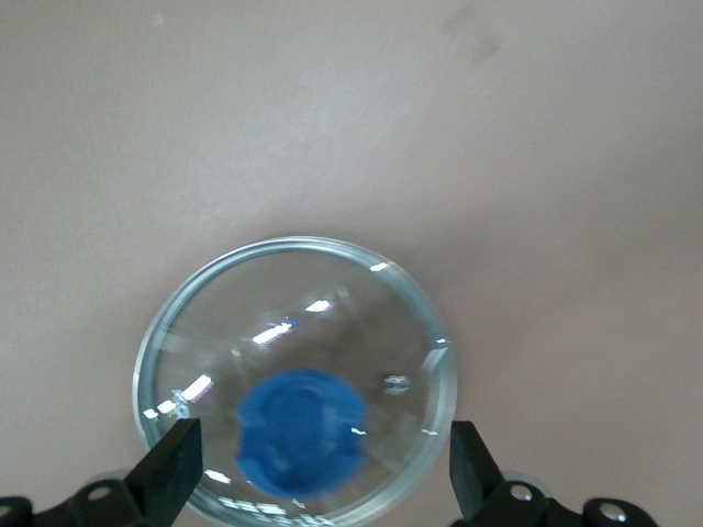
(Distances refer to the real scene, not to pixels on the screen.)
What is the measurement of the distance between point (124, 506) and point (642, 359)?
28.6 cm

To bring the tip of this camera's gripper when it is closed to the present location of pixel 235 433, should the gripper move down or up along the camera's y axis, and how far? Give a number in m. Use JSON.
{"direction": "down", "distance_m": 0.029}

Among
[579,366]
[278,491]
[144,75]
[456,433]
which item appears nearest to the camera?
[456,433]

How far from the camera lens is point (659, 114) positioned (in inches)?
9.73

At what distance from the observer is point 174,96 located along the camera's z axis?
0.213 m

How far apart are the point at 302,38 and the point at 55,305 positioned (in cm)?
18.7

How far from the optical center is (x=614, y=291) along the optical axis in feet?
0.841

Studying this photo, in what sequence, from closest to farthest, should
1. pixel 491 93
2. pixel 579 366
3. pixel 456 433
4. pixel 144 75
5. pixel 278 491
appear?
1. pixel 456 433
2. pixel 278 491
3. pixel 144 75
4. pixel 491 93
5. pixel 579 366

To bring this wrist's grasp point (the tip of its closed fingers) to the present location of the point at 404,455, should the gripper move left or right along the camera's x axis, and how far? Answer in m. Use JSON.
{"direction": "right", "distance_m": 0.040}

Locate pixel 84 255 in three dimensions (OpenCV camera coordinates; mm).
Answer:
(-139, -7, 216)

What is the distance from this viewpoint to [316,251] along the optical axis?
229 mm

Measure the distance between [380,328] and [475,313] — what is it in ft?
0.185

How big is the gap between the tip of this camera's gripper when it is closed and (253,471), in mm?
49

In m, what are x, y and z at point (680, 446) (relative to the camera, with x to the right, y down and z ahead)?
(0.211, 0.116, 0.274)

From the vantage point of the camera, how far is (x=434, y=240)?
23.8 centimetres

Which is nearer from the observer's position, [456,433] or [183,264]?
[456,433]

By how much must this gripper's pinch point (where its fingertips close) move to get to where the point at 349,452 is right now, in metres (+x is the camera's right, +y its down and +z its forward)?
(0.008, 0.021, 0.027)

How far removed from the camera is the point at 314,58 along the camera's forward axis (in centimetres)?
21.9

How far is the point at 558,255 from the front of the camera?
0.817ft

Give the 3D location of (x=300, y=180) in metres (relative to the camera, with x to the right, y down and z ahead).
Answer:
(-0.029, -0.046, 0.226)

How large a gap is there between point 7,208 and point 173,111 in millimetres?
95

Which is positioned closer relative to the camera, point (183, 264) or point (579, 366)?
point (183, 264)

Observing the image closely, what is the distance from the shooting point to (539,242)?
247 mm

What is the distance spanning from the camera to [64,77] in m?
0.206

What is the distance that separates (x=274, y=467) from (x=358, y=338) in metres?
0.080

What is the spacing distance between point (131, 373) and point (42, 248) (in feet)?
0.255

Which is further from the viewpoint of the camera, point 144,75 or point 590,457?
point 590,457
